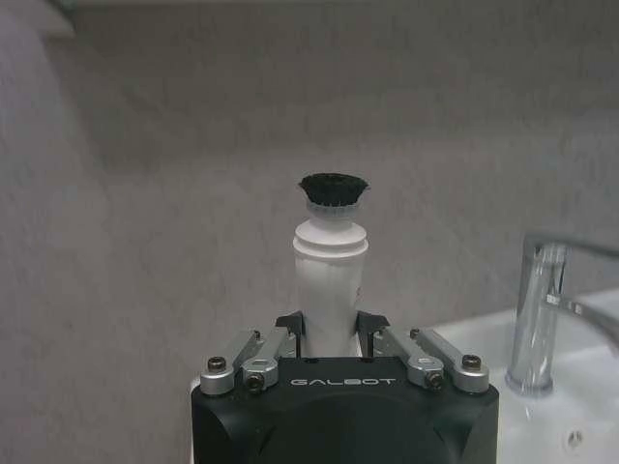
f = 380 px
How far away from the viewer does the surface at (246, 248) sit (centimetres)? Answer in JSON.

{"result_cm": 43.6}

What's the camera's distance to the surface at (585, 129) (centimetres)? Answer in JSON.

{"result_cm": 48.9}

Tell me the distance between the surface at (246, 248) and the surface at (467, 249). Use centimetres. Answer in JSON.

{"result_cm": 28.4}

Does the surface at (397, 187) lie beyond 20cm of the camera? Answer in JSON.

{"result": true}

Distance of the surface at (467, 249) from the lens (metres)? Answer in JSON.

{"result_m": 0.495}

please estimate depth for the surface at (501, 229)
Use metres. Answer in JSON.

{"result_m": 0.499}

